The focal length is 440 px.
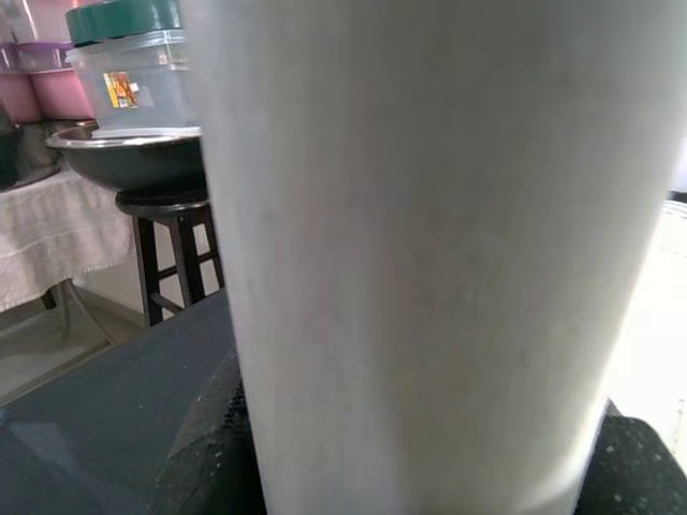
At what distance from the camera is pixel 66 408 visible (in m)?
0.220

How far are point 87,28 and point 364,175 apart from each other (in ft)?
2.408

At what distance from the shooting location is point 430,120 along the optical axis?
49 mm

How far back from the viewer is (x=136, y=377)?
0.780 ft

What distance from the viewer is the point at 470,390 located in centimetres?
5.7

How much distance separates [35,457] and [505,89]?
24.2 centimetres

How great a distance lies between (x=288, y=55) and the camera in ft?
0.164

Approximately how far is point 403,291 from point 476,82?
0.084 feet

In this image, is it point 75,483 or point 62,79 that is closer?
point 75,483

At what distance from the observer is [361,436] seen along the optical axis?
6.1 cm

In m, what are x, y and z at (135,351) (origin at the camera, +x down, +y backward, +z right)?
(0.058, -0.257, -0.124)

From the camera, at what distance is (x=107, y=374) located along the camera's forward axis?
0.240 m

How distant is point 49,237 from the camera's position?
819 millimetres

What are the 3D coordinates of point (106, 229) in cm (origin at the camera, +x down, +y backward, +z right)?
(-5.0, -90.3, -49.8)

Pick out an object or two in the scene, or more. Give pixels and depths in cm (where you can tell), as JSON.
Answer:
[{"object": "leg", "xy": [429, 247], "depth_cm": 5.3}, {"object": "dark stool", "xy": [178, 258], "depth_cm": 77.4}, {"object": "metal bowl", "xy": [129, 156]}]

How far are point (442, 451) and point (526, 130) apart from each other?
0.043m

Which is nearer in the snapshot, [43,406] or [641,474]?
[641,474]

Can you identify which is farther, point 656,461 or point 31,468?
point 31,468
